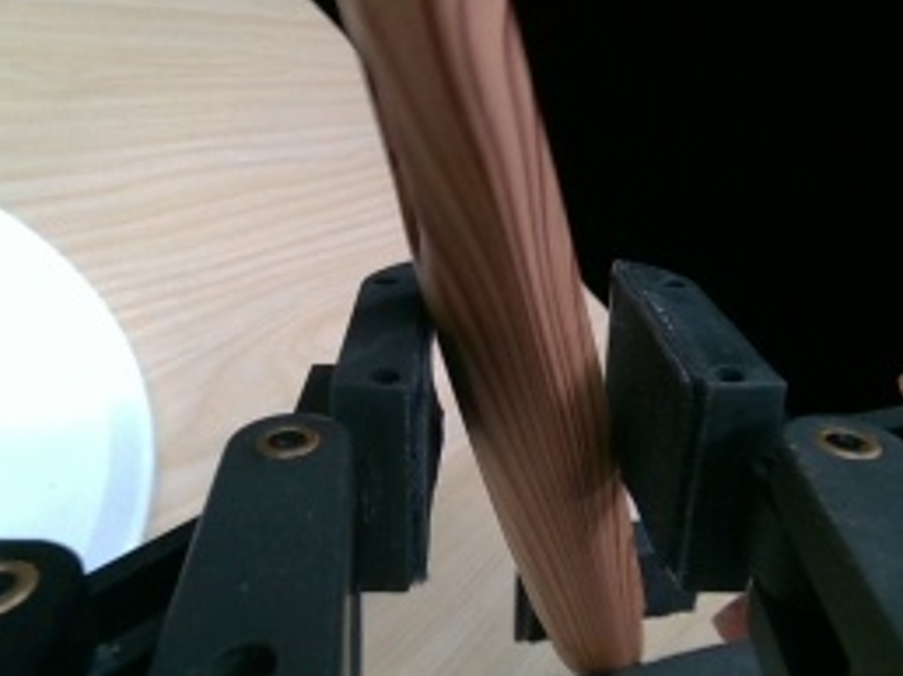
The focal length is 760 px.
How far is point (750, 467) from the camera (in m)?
0.080
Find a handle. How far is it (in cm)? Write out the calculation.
Location: (502, 299)
Endpoints: (427, 306), (576, 267)
Size in pixels = √((576 - 427)² + (306 - 267)²) = 154 px
Real size ≈ 1.9 cm
Distance from the camera = focal length · real size / size in pixels = 760 · 1.9 / 154 = 9.4 cm
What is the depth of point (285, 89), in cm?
43.1
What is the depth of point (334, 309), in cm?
33.3
